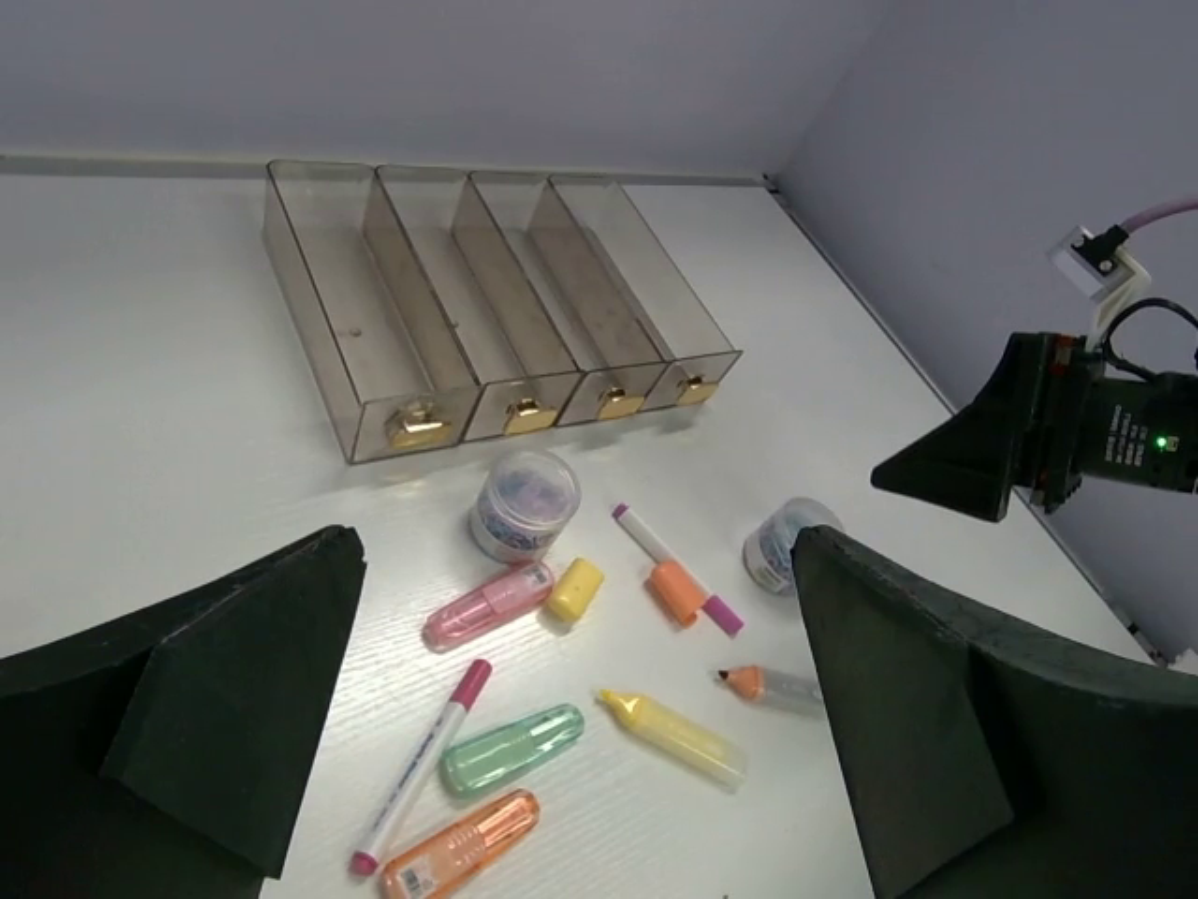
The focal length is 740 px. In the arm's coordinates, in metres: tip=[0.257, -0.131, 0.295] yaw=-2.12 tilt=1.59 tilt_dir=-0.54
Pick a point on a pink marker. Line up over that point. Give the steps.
Pink marker: pixel (371, 853)
Going straight down, the gripper lands at: (372, 840)
Gap right in the picture ≈ 0.001 m
Gap up in the picture ≈ -0.005 m
Picture right, in the arm's axes = (cos(yaw), sin(yaw)) = (cos(-2.12), sin(-2.12)) = (-0.522, -0.853)
Picture up, in the arm's axes = (-sin(yaw), cos(yaw)) = (0.853, -0.522)
Move = gap right × picture right + gap up × picture up = 0.001 × (-0.522, -0.853) + (-0.005) × (0.853, -0.522) = (-0.005, 0.002) m
New position = tip + move = (0.257, -0.131) + (-0.005, 0.002) = (0.252, -0.129) m
Length of the move = √((-0.005)² + 0.002²) = 0.005 m
Lined up before the move (within 0.02 m)? 0.005 < 0.02, so yes
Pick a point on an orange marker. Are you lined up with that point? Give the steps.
Orange marker: pixel (772, 688)
Going straight down, the gripper lands at: (372, 840)
Gap right in the picture ≈ 0.242 m
Gap up in the picture ≈ 0.113 m
Picture right, in the arm's axes = (cos(yaw), sin(yaw)) = (cos(-2.12), sin(-2.12)) = (-0.522, -0.853)
Picture up, in the arm's axes = (-sin(yaw), cos(yaw)) = (0.853, -0.522)
Move = gap right × picture right + gap up × picture up = 0.242 × (-0.522, -0.853) + 0.113 × (0.853, -0.522) = (-0.030, -0.265) m
New position = tip + move = (0.257, -0.131) + (-0.030, -0.265) = (0.227, -0.396) m
Length of the move = √((-0.030)² + (-0.265)²) = 0.267 m
Lined up (within 0.02 m)? 0.267 ≥ 0.02, so no
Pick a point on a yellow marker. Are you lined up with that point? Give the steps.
Yellow marker: pixel (659, 725)
Going straight down, the gripper lands at: (372, 840)
Gap right in the picture ≈ 0.154 m
Gap up in the picture ≈ 0.074 m
Picture right, in the arm's axes = (cos(yaw), sin(yaw)) = (cos(-2.12), sin(-2.12)) = (-0.522, -0.853)
Picture up, in the arm's axes = (-sin(yaw), cos(yaw)) = (0.853, -0.522)
Move = gap right × picture right + gap up × picture up = 0.154 × (-0.522, -0.853) + 0.074 × (0.853, -0.522) = (-0.017, -0.170) m
New position = tip + move = (0.257, -0.131) + (-0.017, -0.170) = (0.240, -0.301) m
Length of the move = √((-0.017)² + (-0.170)²) = 0.171 m
Lined up (within 0.02 m)? 0.171 ≥ 0.02, so no
